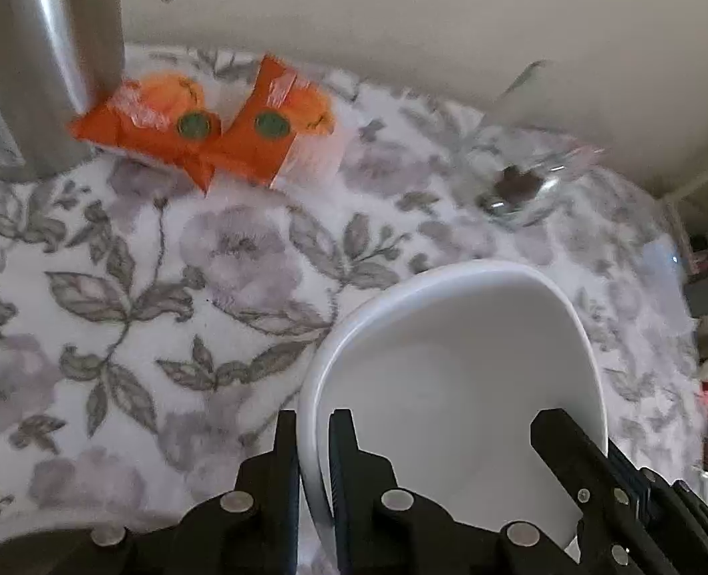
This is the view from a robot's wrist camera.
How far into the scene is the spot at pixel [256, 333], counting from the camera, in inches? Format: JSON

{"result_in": 8.7}

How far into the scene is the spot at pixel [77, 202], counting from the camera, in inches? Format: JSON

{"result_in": 8.2}

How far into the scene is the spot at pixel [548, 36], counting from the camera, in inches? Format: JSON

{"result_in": 12.1}

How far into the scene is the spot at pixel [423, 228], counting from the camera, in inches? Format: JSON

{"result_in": 11.1}

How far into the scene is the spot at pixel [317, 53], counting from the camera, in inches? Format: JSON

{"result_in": 13.1}

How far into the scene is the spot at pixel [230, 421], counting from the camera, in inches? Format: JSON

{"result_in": 7.8}

